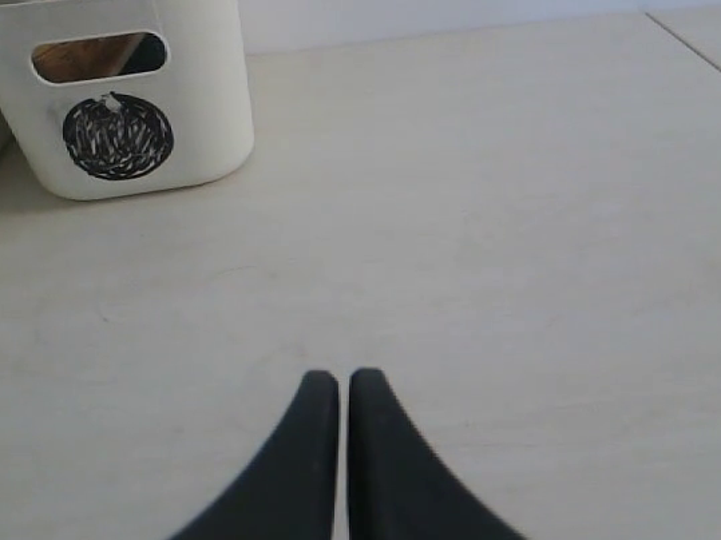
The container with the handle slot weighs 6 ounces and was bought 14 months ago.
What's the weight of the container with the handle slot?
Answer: 6 ounces
Estimate depth: the spot near (205, 95).
Answer: 424 mm
distance the spot near (205, 95) and the point at (597, 150)
Answer: 278 mm
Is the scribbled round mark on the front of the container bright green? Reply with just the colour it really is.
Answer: Black
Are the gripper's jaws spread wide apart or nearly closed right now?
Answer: Nearly closed
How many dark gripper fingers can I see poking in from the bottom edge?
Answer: Two fingers
